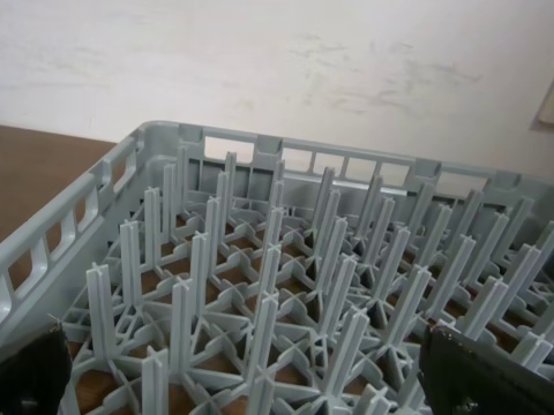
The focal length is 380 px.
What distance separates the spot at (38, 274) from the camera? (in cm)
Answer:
~24.3 centimetres.
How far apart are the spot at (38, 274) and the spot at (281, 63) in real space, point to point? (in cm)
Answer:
~44.1 centimetres.
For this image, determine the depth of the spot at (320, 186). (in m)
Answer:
~0.450 metres.
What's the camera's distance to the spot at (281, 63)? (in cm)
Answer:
~55.7 centimetres.
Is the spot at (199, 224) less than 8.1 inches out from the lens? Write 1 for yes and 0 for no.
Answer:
0
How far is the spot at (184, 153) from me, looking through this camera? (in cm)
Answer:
~45.8 centimetres.
